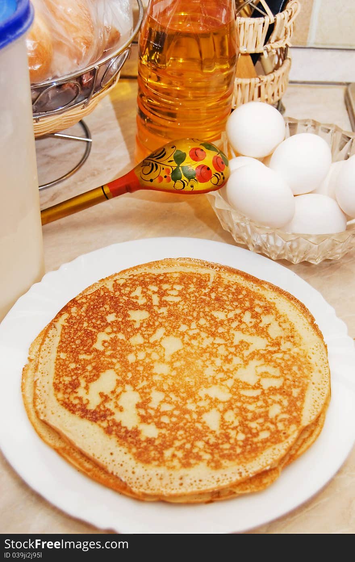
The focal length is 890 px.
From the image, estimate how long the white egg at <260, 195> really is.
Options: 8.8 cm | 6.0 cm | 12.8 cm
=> 6.0 cm
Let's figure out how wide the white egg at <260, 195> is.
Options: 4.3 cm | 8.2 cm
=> 4.3 cm
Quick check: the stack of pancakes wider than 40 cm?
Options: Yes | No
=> No
